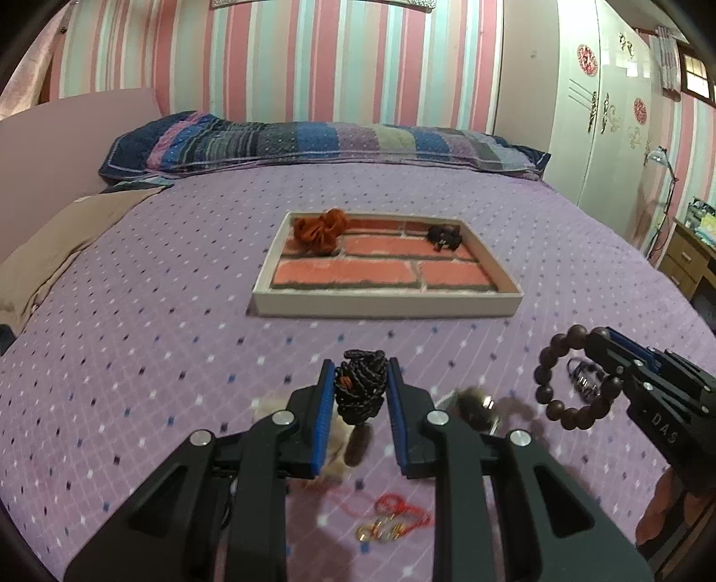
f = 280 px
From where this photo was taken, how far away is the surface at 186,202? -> 61.0 centimeters.
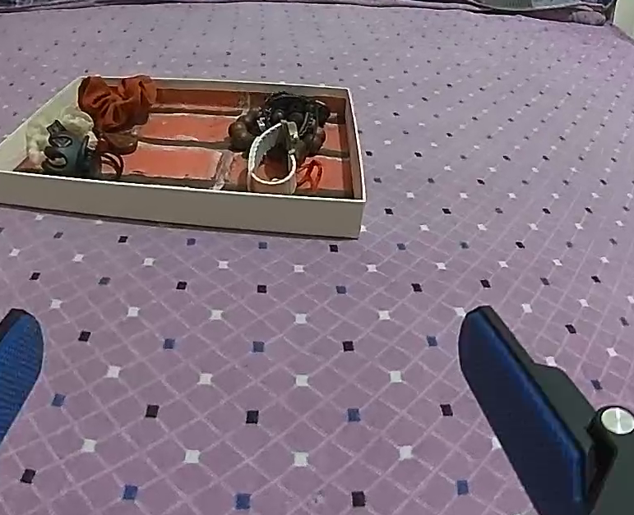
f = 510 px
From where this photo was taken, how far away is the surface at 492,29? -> 97.9 centimeters.
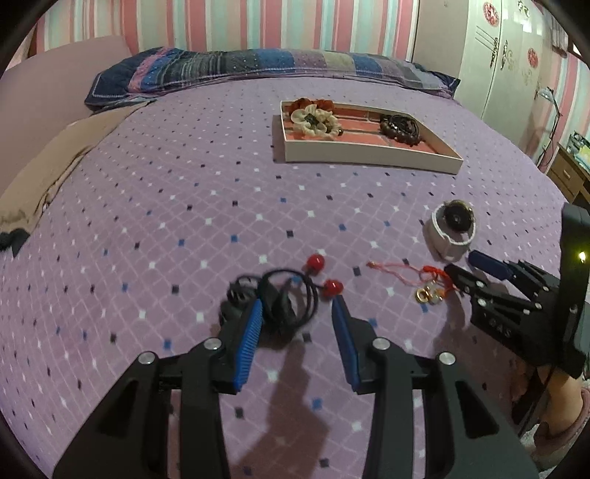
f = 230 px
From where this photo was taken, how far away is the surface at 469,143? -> 48.5 centimeters.
